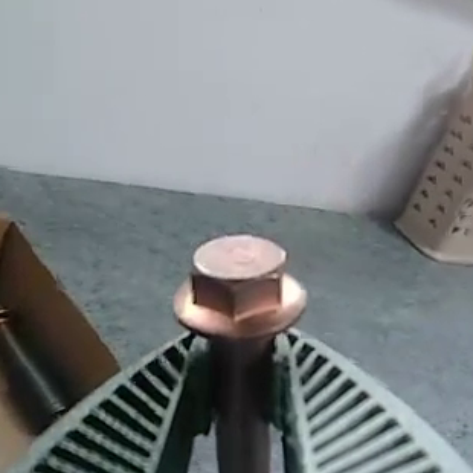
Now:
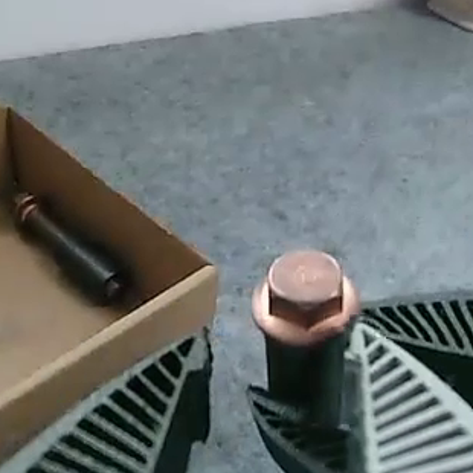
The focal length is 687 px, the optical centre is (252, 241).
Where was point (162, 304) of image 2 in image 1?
hidden
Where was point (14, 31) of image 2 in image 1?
[27, 148]
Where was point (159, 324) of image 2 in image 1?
hidden
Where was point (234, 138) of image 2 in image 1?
hidden
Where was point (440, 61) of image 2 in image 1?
[397, 277]
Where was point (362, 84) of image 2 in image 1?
[326, 279]
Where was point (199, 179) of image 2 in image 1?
[162, 331]
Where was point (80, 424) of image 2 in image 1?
on the gripper
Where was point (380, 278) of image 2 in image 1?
out of view
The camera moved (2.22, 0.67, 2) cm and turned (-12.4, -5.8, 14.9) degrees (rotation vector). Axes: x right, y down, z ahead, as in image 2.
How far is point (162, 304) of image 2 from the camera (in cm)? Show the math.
In image 1: hidden, so can't triangulate
Depth by eye ~ 24.4 cm
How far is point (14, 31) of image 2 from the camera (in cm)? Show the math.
In image 1: (27, 148)
Lens distortion: small
With the camera's turn undone = (27, 148) rotated by (12.4, 5.8, -14.9) degrees = (57, 51)
Shift in x = 57 - 14 = 43 px
Pixels from centre = 57 - 252 = -195 px
Depth = (focal length * move right - pixels from centre * move ahead) / shift = (687 * 2.22 - (-195) * 2) / 43 = (1525.14 - (-390)) / 43 = 1915.14 / 43 = 44.5 cm
